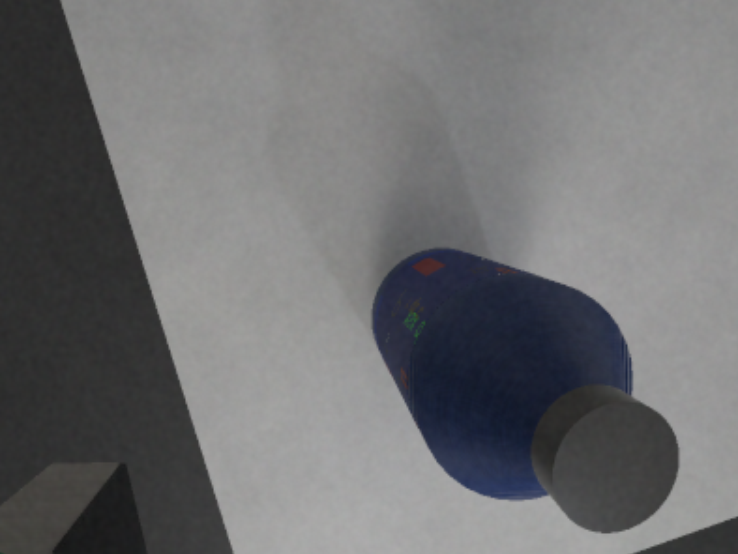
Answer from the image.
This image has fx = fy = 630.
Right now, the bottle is sixty-nine millimetres from the gripper tips.
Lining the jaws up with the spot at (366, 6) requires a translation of forty-four millimetres to the left and eighty millimetres up.
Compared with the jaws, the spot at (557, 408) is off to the right.
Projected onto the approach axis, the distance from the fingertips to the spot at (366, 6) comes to two hundred thirty-eight millimetres.
